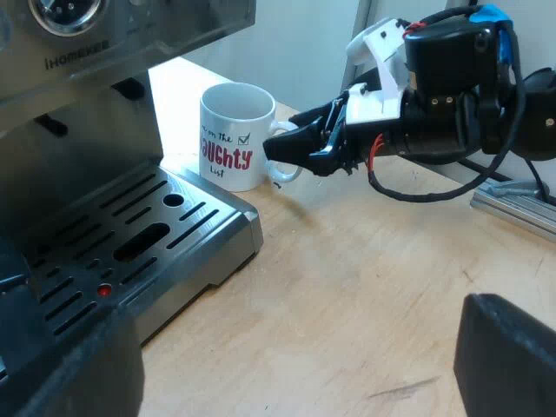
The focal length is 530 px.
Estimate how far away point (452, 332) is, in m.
0.479
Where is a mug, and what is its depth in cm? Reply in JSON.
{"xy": [233, 135], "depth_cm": 54.1}
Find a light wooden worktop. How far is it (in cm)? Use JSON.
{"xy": [373, 287], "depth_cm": 51.0}
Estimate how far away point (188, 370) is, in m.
0.418
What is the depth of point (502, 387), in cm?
9.9
